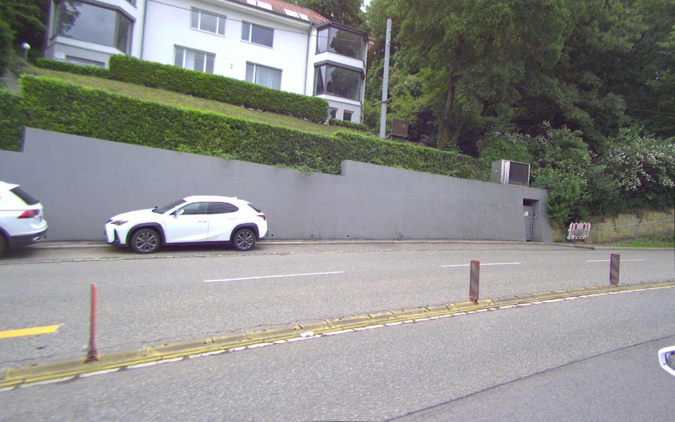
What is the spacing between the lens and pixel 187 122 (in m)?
12.6

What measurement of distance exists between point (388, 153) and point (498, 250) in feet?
21.4

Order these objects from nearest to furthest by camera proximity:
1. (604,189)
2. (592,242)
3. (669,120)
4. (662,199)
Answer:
(592,242)
(604,189)
(662,199)
(669,120)

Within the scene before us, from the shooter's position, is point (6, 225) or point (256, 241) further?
point (256, 241)

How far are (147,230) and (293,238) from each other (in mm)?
5009

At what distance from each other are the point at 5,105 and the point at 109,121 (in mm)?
2535

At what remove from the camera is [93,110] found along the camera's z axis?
439 inches

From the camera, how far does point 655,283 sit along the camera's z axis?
7.85 metres

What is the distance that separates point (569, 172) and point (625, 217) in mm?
4662

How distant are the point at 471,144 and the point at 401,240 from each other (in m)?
16.9

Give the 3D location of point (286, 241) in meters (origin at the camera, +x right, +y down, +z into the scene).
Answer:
(-1.94, 0.95, 12.51)

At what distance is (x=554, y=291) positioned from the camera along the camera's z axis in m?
6.43

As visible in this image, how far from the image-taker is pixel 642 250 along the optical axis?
15180 mm

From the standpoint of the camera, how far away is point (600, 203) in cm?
2030

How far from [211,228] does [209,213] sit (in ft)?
1.43

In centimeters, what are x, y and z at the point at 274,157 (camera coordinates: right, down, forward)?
(-267, -221, 1410)

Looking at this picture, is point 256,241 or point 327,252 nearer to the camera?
point 327,252

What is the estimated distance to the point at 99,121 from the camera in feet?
36.8

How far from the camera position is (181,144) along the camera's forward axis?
40.5 ft

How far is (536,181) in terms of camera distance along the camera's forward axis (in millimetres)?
19439

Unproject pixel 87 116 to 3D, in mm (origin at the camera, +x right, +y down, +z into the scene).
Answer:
(-8092, -2979, 11073)

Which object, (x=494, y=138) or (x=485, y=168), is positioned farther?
(x=494, y=138)

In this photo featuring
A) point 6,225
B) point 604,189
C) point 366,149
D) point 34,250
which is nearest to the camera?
point 6,225
